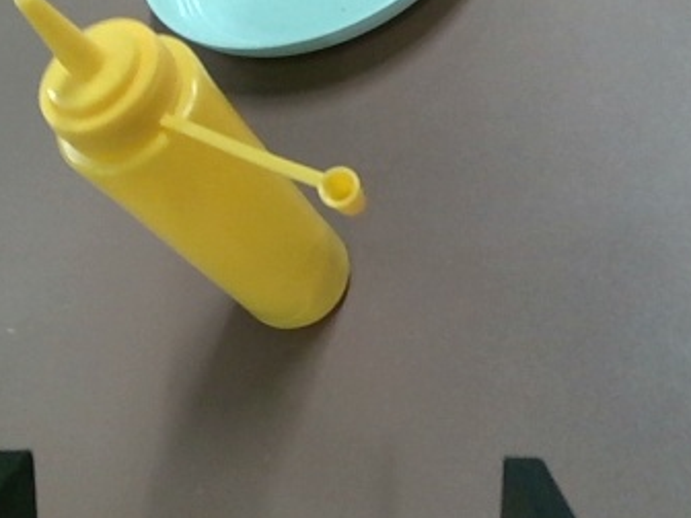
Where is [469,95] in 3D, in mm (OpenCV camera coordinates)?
(55, -73, 350)

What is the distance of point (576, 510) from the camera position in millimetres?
269

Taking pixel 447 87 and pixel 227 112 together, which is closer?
pixel 227 112

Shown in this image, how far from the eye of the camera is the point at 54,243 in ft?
1.292

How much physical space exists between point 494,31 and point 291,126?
4.12 inches

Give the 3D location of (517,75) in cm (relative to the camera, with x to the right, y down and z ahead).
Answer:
(7.6, -8.1, 34.7)

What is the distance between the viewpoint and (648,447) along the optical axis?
27.0 centimetres

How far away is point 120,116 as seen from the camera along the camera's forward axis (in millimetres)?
202

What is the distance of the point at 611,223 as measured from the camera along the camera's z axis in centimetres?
30.5

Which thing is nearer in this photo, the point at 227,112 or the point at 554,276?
the point at 227,112

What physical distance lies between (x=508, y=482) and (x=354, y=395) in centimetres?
16.8

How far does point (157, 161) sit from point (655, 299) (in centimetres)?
18.2

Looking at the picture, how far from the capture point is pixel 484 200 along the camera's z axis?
32.7 cm

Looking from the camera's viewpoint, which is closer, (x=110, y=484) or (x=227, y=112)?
(x=227, y=112)

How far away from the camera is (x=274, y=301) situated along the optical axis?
302 mm

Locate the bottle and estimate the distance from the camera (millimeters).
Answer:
[206,192], 236 millimeters

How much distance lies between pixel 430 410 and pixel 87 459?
145 mm

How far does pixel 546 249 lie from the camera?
30.9 centimetres
